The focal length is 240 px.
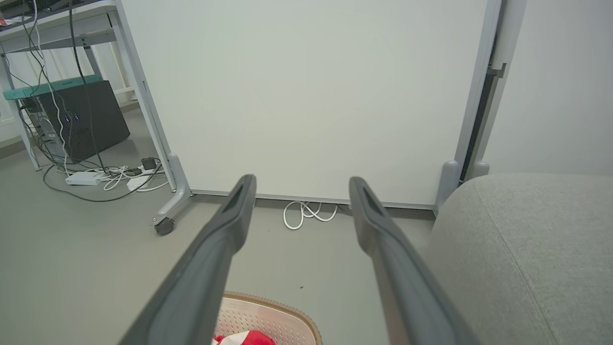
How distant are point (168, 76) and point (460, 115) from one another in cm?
86.8

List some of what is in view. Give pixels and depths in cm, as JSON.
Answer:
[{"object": "dark computer case", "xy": [85, 119], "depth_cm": 156.1}]

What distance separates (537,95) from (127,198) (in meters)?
1.540

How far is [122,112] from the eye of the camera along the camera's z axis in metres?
2.709

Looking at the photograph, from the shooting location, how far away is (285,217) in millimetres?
871

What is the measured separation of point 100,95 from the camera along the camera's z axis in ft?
5.603

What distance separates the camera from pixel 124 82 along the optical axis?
2.772m

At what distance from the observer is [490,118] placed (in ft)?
1.953

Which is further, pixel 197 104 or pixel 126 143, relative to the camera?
pixel 126 143

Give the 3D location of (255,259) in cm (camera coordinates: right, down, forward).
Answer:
(-15.0, 27.1, 72.0)

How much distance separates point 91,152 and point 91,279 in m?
1.342

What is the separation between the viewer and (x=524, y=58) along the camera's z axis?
1.682 ft

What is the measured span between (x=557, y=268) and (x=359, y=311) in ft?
1.394

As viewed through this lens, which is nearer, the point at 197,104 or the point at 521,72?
the point at 521,72

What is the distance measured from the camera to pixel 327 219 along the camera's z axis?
85.1 cm

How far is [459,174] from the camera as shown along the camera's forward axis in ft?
2.263

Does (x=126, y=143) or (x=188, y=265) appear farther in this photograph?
(x=126, y=143)

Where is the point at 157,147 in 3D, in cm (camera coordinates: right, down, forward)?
(-65.3, -10.6, 103.4)
